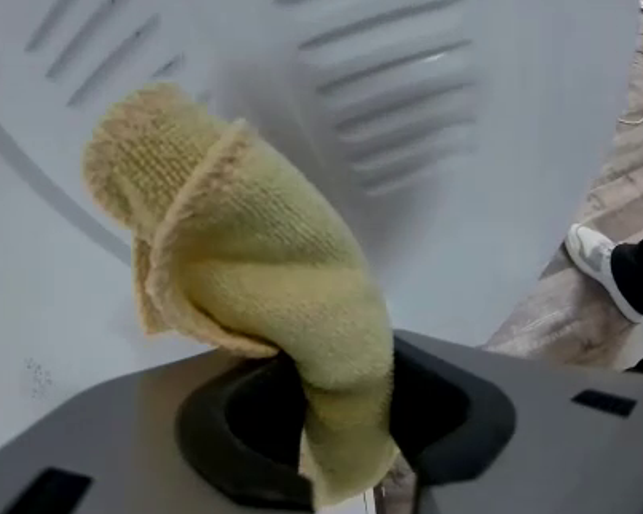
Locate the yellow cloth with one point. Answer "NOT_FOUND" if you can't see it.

(248, 262)

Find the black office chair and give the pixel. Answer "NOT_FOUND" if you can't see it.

NOT_FOUND

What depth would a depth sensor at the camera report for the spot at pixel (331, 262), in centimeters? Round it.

Close to 7 cm.

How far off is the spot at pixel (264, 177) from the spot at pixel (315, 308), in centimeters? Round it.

Somewhere around 4 cm.

